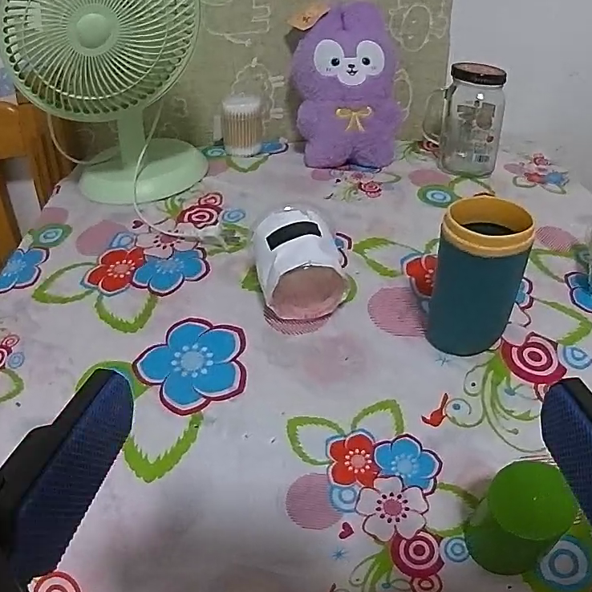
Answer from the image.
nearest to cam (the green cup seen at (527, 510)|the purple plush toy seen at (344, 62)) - The green cup
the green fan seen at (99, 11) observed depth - 39.9 cm
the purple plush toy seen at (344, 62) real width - 12.4 cm
